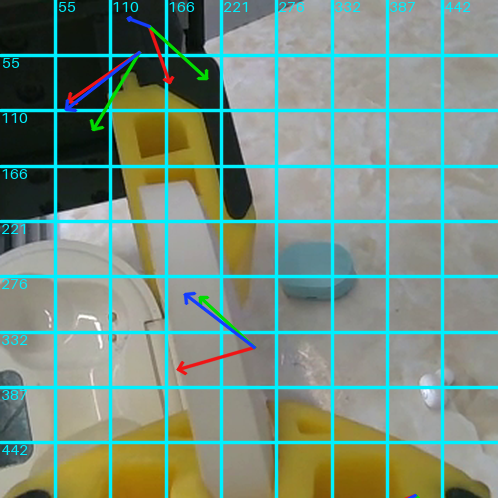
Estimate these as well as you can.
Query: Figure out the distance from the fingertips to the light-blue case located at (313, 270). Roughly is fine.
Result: about 32 cm
